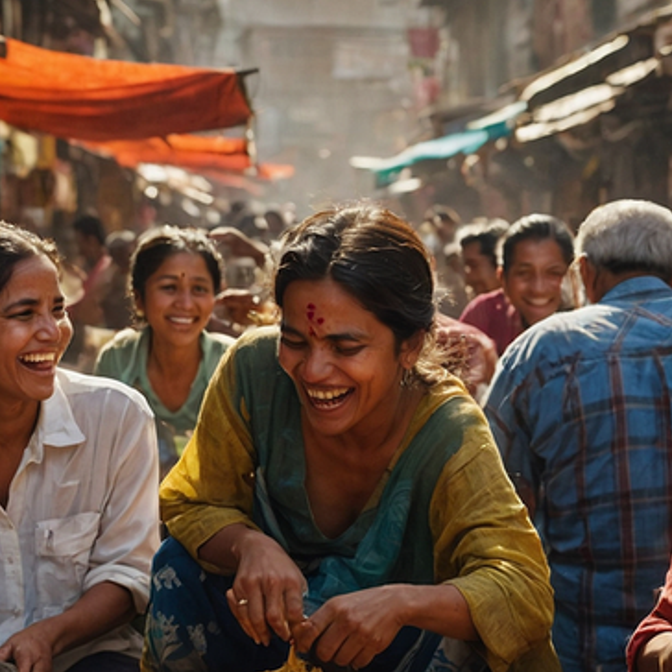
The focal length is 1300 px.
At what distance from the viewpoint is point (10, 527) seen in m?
3.36

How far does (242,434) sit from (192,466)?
15 centimetres

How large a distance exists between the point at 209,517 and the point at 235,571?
0.52 feet

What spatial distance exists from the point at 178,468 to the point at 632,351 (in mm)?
1558

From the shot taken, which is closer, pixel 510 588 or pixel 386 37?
pixel 510 588

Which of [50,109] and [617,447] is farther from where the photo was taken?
[50,109]

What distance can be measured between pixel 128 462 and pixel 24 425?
0.29m

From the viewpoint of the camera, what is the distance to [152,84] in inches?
410

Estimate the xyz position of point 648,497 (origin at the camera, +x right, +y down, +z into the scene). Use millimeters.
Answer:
(964, 497, 3944)

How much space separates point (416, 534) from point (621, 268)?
1.67 metres

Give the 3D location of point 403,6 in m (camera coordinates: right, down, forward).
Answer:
(3.57, -17.32, 69.31)

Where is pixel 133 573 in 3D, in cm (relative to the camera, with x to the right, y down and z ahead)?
(-54, 63, 342)

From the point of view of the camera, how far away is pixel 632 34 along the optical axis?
15.4 meters

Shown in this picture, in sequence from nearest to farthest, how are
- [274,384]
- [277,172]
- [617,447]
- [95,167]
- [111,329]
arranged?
[274,384]
[617,447]
[111,329]
[95,167]
[277,172]

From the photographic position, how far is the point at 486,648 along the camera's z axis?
9.00 feet

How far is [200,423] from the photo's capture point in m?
3.29

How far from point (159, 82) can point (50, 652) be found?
783 centimetres

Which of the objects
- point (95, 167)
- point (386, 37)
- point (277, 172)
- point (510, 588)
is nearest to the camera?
point (510, 588)

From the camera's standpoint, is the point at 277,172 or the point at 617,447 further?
the point at 277,172

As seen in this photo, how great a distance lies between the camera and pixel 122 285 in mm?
10619

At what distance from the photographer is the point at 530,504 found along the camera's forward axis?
13.8 ft

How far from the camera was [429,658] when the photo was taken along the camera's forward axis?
2.92 meters

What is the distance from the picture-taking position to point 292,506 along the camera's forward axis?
318 centimetres
